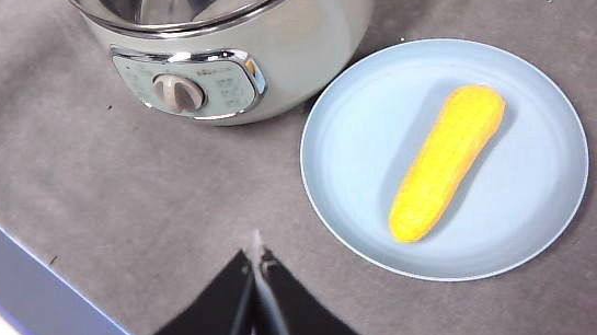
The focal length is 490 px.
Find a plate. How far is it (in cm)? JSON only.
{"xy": [542, 168], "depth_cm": 36.1}
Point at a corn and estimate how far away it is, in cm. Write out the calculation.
Position in the image: (446, 162)
Edge pixels: (399, 241), (487, 87)
Span in the image = √((487 − 399)² + (241 − 87)²) = 177 px
True span ≈ 13.2 cm
Distance = focal length × true span ÷ span in the image = 490 × 13.2 ÷ 177 = 36.5 cm
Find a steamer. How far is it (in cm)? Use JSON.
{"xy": [225, 23], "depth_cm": 32.7}
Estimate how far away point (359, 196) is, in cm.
38.6
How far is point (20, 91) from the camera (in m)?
0.537
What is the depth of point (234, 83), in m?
0.360
